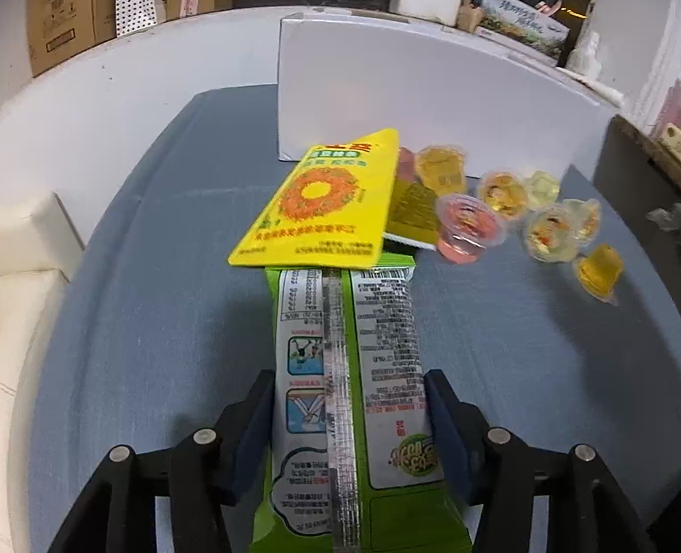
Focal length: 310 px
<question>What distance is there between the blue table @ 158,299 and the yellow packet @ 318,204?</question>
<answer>~10.4 centimeters.</answer>
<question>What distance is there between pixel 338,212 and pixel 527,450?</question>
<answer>~13.7 centimeters.</answer>
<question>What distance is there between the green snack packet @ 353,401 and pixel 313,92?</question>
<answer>~20.4 centimeters.</answer>
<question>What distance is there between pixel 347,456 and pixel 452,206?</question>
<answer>~15.0 centimeters.</answer>
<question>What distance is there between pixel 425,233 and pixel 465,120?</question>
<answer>~13.2 centimeters.</answer>
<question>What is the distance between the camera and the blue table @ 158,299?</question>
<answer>~15.0 centimeters.</answer>
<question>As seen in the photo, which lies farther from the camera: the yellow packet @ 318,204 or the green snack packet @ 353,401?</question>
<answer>The yellow packet.</answer>
